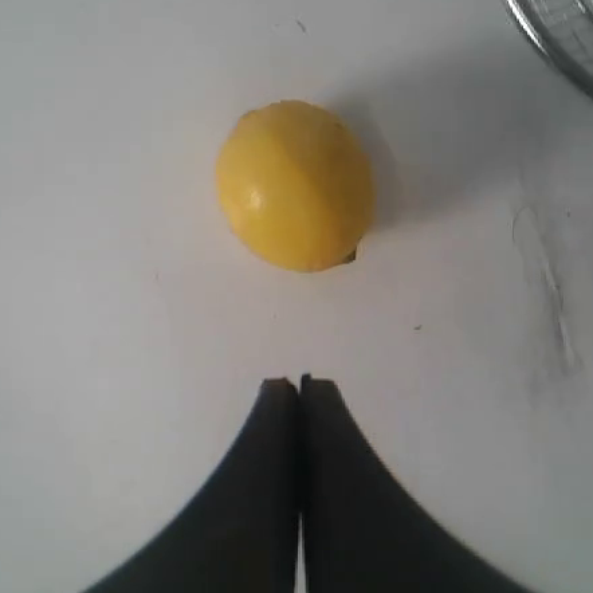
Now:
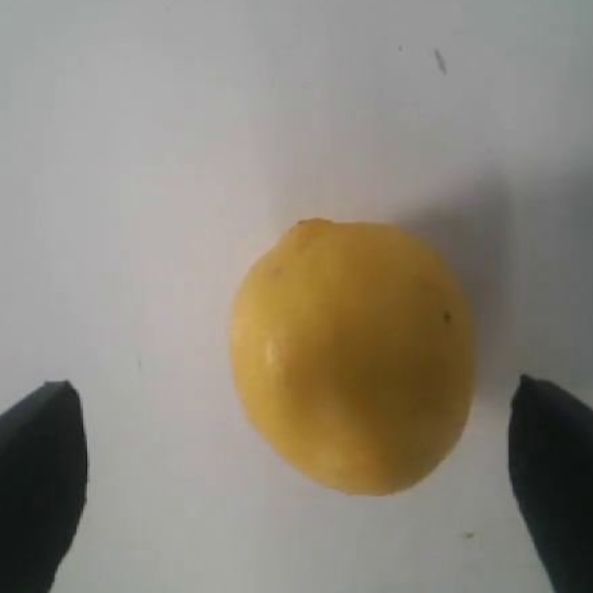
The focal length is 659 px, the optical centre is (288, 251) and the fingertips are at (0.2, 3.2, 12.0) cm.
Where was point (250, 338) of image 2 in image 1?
[232, 171]
